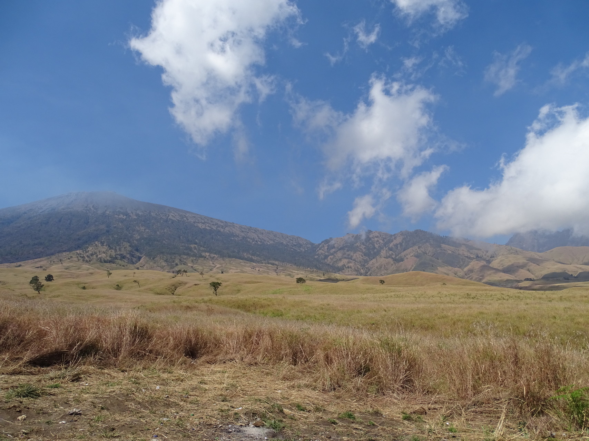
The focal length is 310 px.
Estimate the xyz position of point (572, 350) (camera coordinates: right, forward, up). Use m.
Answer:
(7.06, 7.80, -3.30)

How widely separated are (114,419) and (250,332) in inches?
240

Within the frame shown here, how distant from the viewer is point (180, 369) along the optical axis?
27.9 ft

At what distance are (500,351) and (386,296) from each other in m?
47.3

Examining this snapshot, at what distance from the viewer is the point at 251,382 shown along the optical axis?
25.2 ft

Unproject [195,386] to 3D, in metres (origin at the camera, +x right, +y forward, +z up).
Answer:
(-2.33, 7.25, -3.90)

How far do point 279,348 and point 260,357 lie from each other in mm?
731

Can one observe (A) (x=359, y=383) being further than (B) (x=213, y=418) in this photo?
Yes

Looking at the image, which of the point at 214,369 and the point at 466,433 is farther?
the point at 214,369

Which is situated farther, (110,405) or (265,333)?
(265,333)

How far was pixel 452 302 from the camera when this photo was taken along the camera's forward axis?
1437 inches

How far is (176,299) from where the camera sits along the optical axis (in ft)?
157

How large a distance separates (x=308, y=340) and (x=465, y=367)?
473 cm

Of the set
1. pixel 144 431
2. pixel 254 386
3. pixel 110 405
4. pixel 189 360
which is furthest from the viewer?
pixel 189 360

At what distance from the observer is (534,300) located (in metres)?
38.5

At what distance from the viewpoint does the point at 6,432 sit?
4258 millimetres

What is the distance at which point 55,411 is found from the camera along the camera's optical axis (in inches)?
204

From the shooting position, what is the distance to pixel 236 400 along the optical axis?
6430 mm

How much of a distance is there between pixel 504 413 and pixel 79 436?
6996 millimetres

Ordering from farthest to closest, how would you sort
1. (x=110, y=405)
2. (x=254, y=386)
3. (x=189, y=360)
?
(x=189, y=360) → (x=254, y=386) → (x=110, y=405)

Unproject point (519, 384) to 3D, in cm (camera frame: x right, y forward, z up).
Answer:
(459, 629, -336)

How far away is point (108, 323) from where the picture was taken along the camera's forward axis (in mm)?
9648

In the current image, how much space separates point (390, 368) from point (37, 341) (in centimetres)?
908
